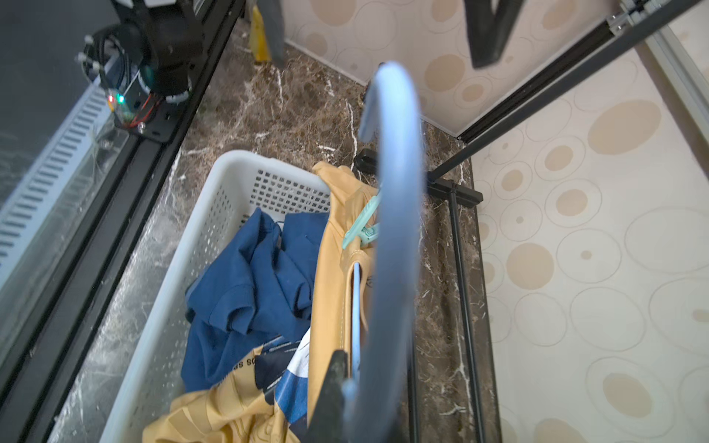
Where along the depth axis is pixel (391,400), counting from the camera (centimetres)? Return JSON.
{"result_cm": 4.4}

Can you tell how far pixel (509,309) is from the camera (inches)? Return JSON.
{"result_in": 23.9}

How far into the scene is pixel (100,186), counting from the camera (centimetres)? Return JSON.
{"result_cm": 33.6}

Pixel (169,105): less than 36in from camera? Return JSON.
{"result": true}

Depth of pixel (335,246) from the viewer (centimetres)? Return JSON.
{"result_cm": 22.3}

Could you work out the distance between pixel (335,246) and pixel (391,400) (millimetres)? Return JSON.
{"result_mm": 180}

